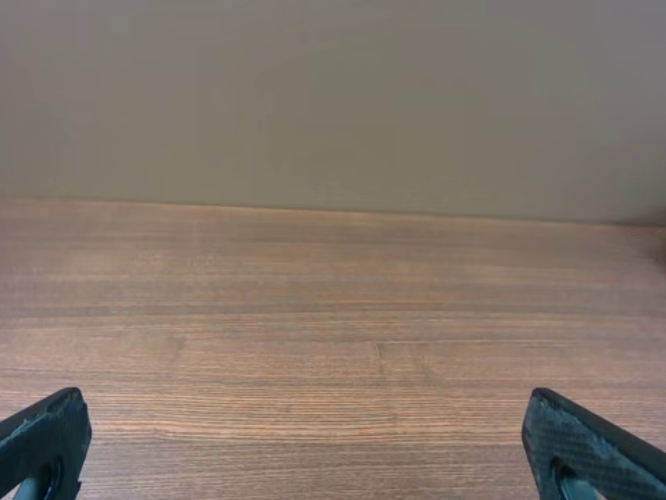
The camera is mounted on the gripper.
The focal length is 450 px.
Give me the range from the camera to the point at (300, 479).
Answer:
~270 millimetres
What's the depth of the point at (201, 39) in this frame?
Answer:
~493 millimetres
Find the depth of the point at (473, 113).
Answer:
~571 millimetres
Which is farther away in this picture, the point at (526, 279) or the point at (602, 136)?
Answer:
the point at (602, 136)
